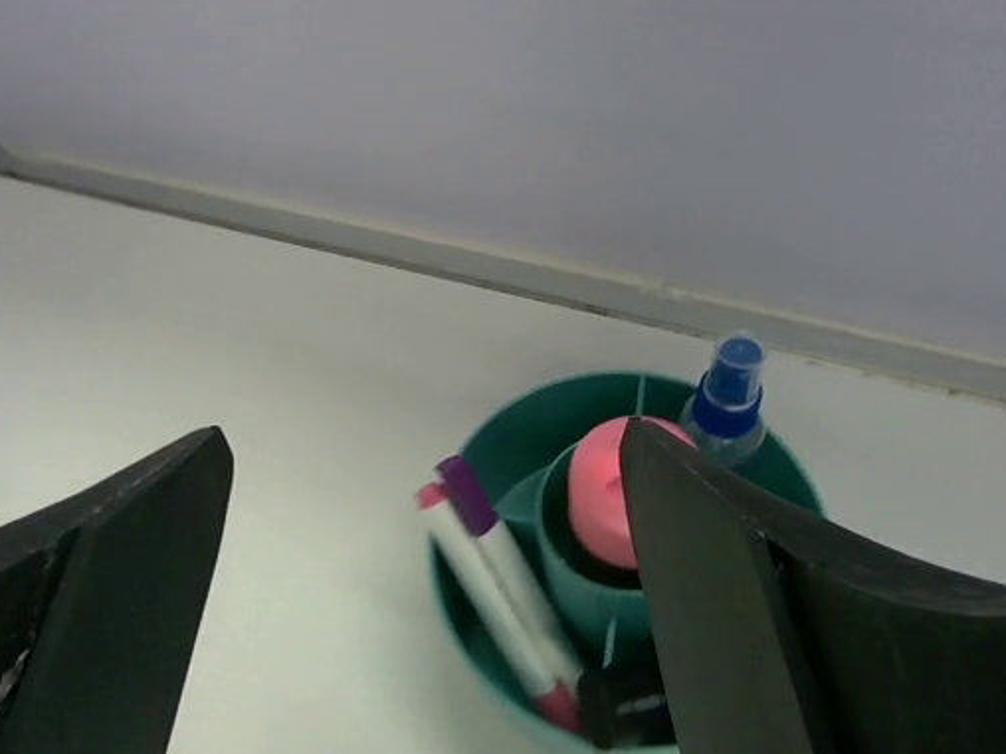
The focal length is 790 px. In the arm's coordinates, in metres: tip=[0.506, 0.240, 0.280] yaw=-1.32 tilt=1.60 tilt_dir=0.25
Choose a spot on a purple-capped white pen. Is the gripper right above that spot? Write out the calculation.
Purple-capped white pen: at (462, 485)
Spot straight below the gripper: (508, 703)
Offset right in the image ~ -0.011 m
Offset up in the image ~ 0.070 m
Image right, in the arm's axes = (cos(yaw), sin(yaw)) = (cos(-1.32), sin(-1.32)) = (0.248, -0.969)
Image up, in the arm's axes = (-sin(yaw), cos(yaw)) = (0.969, 0.248)
Move = offset right * image right + offset up * image up = -0.011 * (0.248, -0.969) + 0.070 * (0.969, 0.248) = (0.065, 0.028) m
New position = tip + move = (0.506, 0.240) + (0.065, 0.028) = (0.571, 0.268) m
Distance to move = sqrt(0.065**2 + 0.028**2) = 0.071 m
Lined up (within 0.02 m)? 0.071 >= 0.02, so no
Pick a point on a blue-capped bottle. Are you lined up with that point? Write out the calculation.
Blue-capped bottle: at (721, 420)
Spot straight below the gripper: (508, 703)
Offset right in the image ~ 0.084 m
Offset up in the image ~ 0.080 m
Image right, in the arm's axes = (cos(yaw), sin(yaw)) = (cos(-1.32), sin(-1.32)) = (0.248, -0.969)
Image up, in the arm's axes = (-sin(yaw), cos(yaw)) = (0.969, 0.248)
Move = offset right * image right + offset up * image up = 0.084 * (0.248, -0.969) + 0.080 * (0.969, 0.248) = (0.098, -0.062) m
New position = tip + move = (0.506, 0.240) + (0.098, -0.062) = (0.604, 0.178) m
Distance to move = sqrt(0.098**2 + (-0.062)**2) = 0.116 m
Lined up (within 0.02 m)? 0.116 >= 0.02, so no
